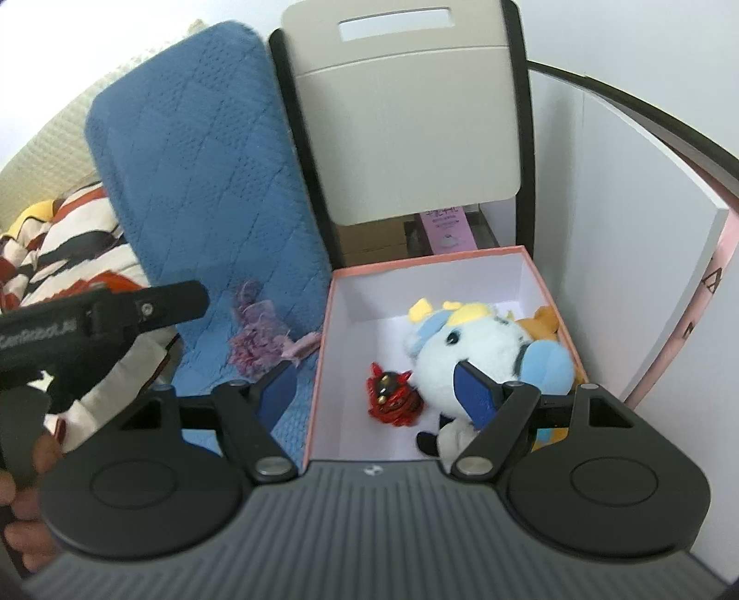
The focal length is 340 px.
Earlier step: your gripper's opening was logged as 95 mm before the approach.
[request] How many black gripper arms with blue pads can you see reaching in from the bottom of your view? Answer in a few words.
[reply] Two gripper arms
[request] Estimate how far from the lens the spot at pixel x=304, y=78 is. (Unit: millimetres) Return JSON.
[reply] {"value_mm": 387}
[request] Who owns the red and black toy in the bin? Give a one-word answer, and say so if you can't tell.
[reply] Unknown
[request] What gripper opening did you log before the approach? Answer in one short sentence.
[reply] The logged gripper opening was 95 mm.
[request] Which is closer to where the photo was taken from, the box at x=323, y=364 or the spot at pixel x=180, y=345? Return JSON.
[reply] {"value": "box at x=323, y=364"}
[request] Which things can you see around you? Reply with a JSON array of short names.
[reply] ["white plush toy", "red and black toy", "white bin with pink rim", "blue quilted surface", "pinkish-purple bundle", "striped fabric", "brown cardboard box", "robot gripper", "hand"]
